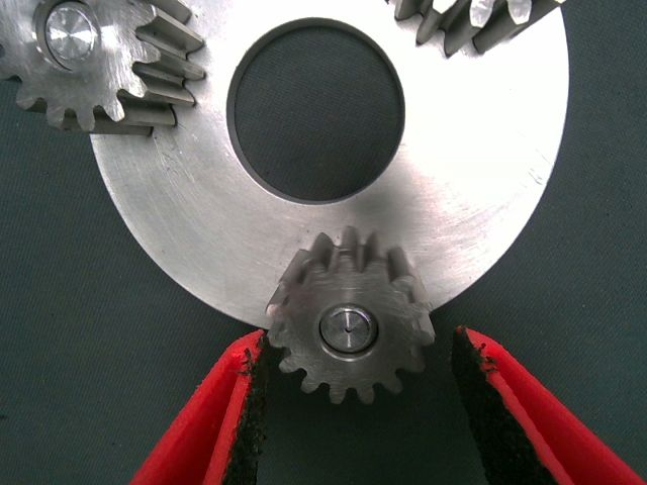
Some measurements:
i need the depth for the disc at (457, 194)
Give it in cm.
approx. 11.2 cm

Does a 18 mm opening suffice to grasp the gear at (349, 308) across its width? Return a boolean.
false

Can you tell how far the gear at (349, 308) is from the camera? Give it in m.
approx. 0.092 m

